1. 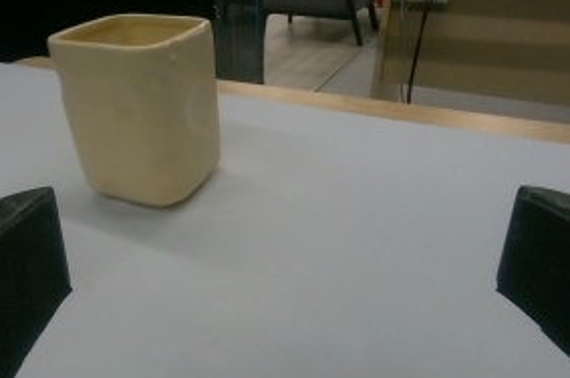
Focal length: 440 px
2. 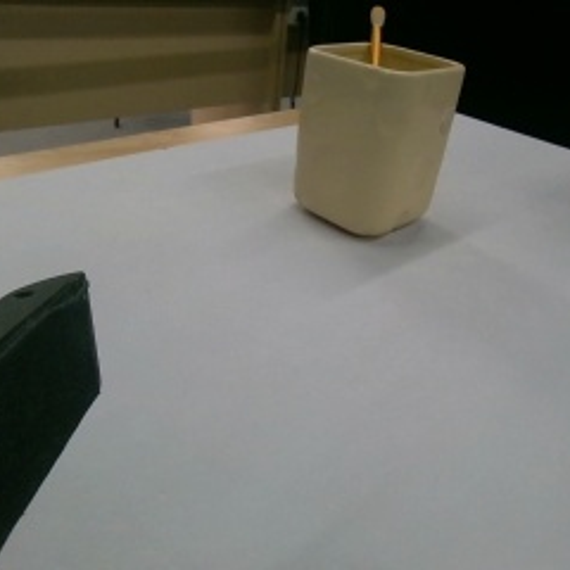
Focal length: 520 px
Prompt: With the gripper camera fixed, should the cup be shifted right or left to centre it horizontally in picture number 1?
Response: right

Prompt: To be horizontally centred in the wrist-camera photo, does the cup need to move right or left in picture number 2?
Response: left

